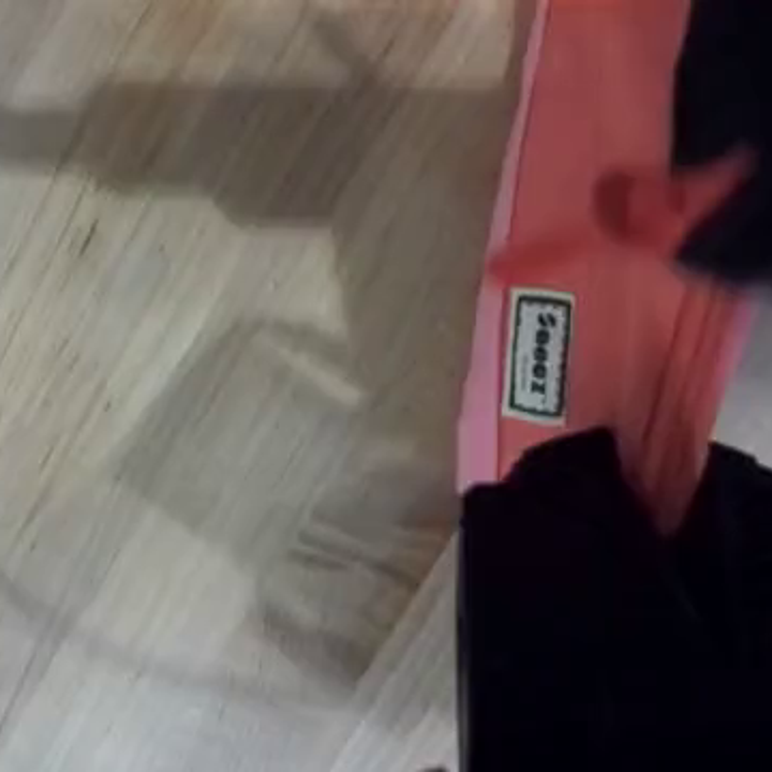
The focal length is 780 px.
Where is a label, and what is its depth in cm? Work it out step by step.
Location: (541, 357)
Endpoints: (534, 423), (542, 288)
Apparent size = sqrt((542 - 534)^2 + (423 - 288)^2) = 135 px
True size: about 3.4 cm
Depth = focal length * true size / apparent size = 780 * 3.4 / 135 = 19.6 cm
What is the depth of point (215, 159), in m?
0.232
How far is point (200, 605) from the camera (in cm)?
25.6
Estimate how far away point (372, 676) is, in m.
0.271
